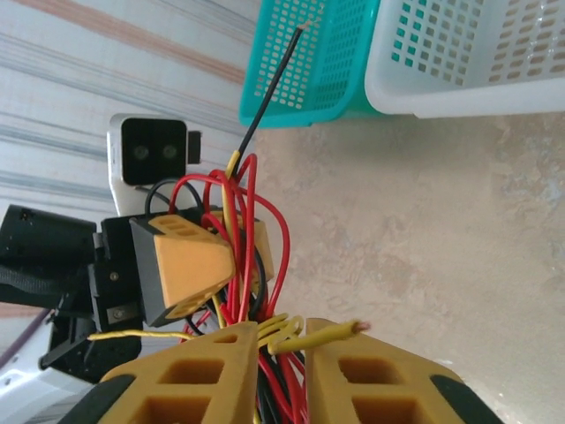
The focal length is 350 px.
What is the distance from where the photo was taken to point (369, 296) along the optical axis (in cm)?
39.5

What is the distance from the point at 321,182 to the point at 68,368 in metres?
0.363

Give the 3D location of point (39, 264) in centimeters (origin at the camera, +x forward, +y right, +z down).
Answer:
(23.6, -16.5, 3.8)

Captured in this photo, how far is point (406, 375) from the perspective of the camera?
6.3cm

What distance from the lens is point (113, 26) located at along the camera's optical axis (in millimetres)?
617

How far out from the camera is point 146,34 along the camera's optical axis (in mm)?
646

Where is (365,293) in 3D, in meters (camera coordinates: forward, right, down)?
(0.401, 0.099, 0.097)

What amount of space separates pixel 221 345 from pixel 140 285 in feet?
0.429

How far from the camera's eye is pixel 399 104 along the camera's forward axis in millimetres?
262

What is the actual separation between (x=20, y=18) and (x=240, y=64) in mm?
381

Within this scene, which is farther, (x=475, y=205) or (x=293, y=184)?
(x=293, y=184)

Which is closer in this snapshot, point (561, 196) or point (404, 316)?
point (561, 196)

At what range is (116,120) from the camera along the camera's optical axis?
0.202 meters

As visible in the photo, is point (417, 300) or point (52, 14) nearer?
point (417, 300)

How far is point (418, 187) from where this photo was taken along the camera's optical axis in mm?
362

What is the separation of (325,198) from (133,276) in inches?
12.84

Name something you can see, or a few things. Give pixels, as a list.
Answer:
- folded yellow cable [322, 333]

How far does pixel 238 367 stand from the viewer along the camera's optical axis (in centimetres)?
6.7
